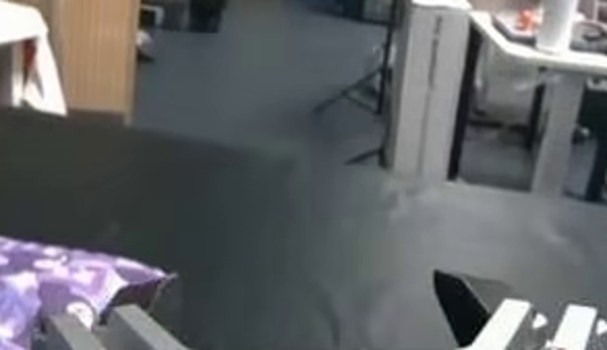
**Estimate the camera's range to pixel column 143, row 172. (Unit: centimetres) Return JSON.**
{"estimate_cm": 64.3}

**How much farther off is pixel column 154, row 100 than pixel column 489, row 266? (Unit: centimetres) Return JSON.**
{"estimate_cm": 294.0}

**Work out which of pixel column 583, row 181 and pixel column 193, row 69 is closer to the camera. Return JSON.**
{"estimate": "pixel column 583, row 181"}

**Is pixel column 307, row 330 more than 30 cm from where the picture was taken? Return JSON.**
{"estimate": true}

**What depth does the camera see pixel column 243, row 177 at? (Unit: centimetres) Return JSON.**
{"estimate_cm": 65.7}

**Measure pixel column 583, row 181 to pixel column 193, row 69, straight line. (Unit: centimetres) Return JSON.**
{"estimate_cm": 230.9}

